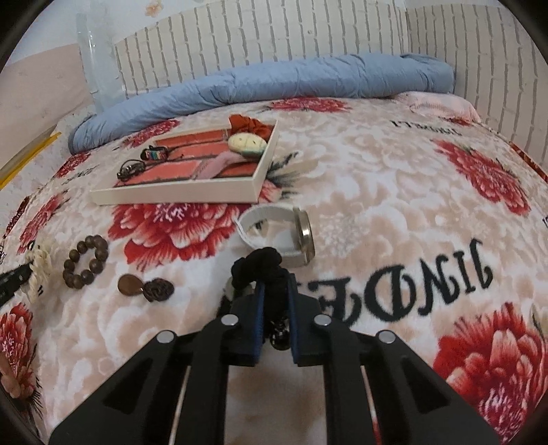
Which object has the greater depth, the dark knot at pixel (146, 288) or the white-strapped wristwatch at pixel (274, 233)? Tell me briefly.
The more distant is the white-strapped wristwatch.
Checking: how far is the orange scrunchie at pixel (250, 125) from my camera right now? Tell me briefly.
About 14.9 inches.
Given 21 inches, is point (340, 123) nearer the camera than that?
yep
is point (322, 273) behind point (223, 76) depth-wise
nope
